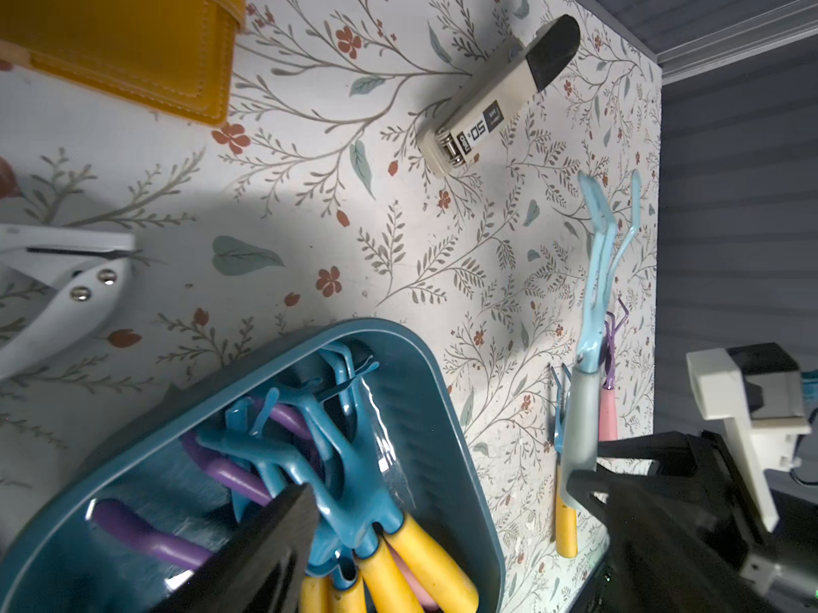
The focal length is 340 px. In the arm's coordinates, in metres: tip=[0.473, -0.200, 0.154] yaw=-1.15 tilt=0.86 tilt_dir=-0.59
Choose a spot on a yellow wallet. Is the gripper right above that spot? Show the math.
Yellow wallet: at (144, 49)
Spot straight below the gripper: (311, 408)
Offset right in the image ≈ -0.054 m
Offset up in the image ≈ 0.138 m
Image right, in the arm's axes = (cos(yaw), sin(yaw)) = (cos(-1.15), sin(-1.15)) = (0.408, -0.913)
Image up, in the arm's axes = (-sin(yaw), cos(yaw)) = (0.913, 0.408)
Move = offset right × image right + offset up × image up = -0.054 × (0.408, -0.913) + 0.138 × (0.913, 0.408) = (0.104, 0.106) m
Target = tip + move = (0.473, -0.200) + (0.104, 0.106) = (0.577, -0.094) m
Distance to move = √(0.104² + 0.106²) = 0.148 m
Lined up (within 0.02 m)? 0.148 ≥ 0.02, so no
